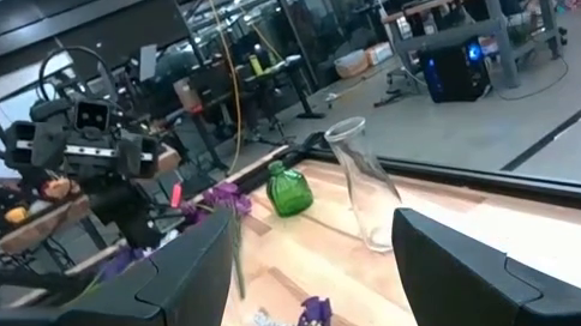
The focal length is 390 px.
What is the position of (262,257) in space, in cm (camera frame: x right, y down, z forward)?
(-3.9, 12.8, 53.4)

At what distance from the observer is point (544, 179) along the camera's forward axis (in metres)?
0.402

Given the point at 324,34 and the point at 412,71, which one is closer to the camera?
the point at 412,71

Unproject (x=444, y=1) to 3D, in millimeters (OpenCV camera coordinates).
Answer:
(1237, -1296, 3119)

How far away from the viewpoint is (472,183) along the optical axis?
0.468 metres

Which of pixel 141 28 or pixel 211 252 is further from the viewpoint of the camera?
pixel 141 28

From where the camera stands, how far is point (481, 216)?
41.4 centimetres

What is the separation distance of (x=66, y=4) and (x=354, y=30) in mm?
3677

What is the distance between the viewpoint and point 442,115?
3.196 meters

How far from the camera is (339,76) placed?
5693mm

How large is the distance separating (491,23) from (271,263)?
317.8 cm

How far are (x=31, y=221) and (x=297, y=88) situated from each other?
371.4cm

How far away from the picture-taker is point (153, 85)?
15.576ft

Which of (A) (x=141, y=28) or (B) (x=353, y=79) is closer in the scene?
(A) (x=141, y=28)

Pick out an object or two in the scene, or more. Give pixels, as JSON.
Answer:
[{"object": "clear glass vase", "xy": [363, 183]}, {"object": "small round green glass vase", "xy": [288, 191]}]

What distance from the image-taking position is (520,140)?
229.4cm

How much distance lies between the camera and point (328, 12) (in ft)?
17.827

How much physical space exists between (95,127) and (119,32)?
15.114ft
